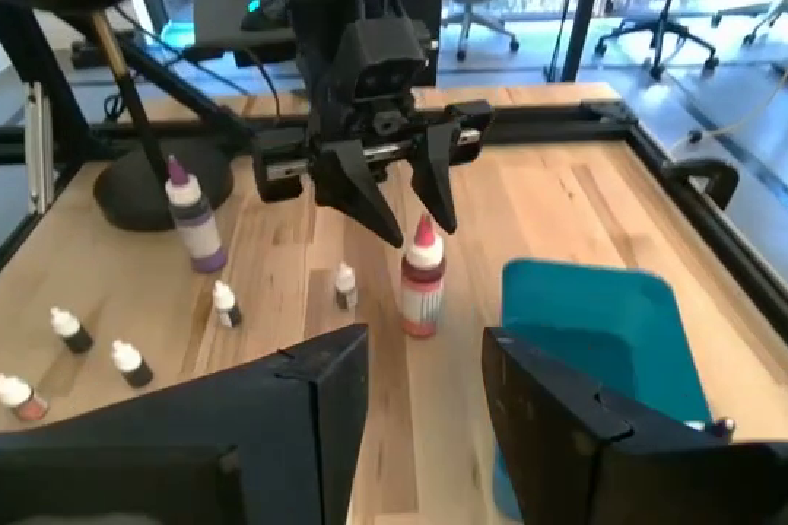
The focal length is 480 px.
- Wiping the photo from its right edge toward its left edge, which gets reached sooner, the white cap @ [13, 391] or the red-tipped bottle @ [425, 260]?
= the red-tipped bottle
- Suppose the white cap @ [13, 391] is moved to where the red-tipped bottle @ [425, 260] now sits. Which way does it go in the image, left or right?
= right
